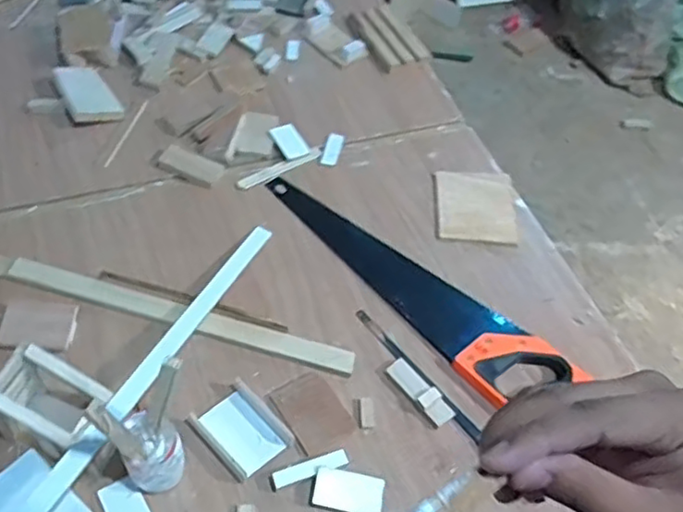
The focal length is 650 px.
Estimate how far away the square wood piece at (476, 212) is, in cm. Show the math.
Edges: (436, 208), (515, 208)
True span ≈ 12.0 cm
Span in pixels = 515 - 436 = 79 px
Depth = focal length · true span / span in pixels = 650 · 12.0 / 79 = 98.7 cm
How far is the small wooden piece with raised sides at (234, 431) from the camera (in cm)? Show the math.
Edges: (219, 401), (270, 462)
True span ≈ 9.2 cm
Span in pixels = √((270 - 219)² + (462 - 401)²) = 80 px
Depth = focal length · true span / span in pixels = 650 · 9.2 / 80 = 74.7 cm
